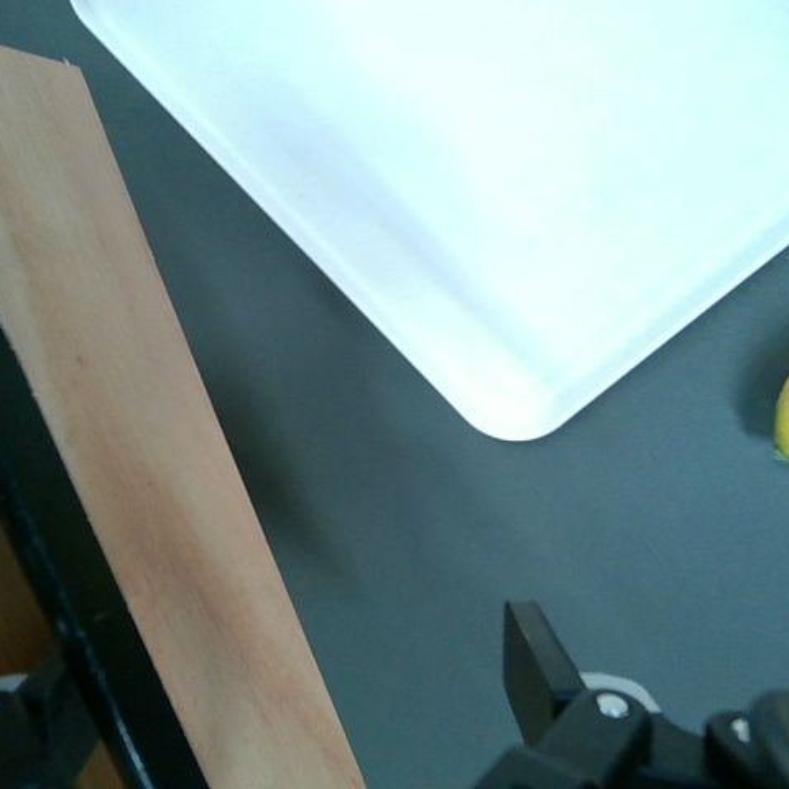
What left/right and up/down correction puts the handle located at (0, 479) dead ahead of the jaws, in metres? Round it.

0.05 m left, 0.05 m up

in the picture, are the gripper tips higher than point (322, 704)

yes

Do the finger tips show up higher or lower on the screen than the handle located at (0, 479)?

lower

